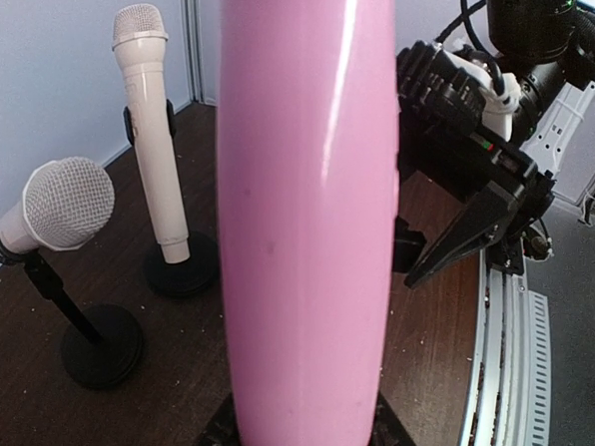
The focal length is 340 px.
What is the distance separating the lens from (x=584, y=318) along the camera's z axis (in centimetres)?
39.4

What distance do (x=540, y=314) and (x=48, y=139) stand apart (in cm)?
86.4

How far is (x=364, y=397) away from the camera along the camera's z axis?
0.194 ft

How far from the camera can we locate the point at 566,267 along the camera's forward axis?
0.470m

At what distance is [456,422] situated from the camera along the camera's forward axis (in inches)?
11.98

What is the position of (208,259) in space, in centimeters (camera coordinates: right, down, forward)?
(-11.9, 4.9, 43.4)

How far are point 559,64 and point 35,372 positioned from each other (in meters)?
0.612

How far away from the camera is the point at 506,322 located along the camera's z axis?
1.302ft

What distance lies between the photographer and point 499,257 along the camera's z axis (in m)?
0.468

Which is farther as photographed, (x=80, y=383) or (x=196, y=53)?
(x=196, y=53)

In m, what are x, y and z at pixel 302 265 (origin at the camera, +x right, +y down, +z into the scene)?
(0.001, 0.006, 0.050)

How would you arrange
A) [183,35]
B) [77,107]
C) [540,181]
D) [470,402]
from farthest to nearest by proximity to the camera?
[183,35], [77,107], [540,181], [470,402]

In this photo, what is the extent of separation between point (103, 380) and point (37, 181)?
0.272 m

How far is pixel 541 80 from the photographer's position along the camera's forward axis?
0.173 m

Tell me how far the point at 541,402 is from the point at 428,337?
0.608 feet

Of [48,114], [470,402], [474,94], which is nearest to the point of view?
[474,94]

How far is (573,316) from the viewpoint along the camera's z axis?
39.7 cm

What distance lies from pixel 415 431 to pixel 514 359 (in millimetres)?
172

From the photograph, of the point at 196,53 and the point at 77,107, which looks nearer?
the point at 77,107

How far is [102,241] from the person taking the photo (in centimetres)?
46.2

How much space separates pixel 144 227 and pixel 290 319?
0.497 m

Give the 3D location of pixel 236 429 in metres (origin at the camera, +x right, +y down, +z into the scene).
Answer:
(-0.016, 0.054, 0.075)

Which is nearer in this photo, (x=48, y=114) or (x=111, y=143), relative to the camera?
(x=48, y=114)
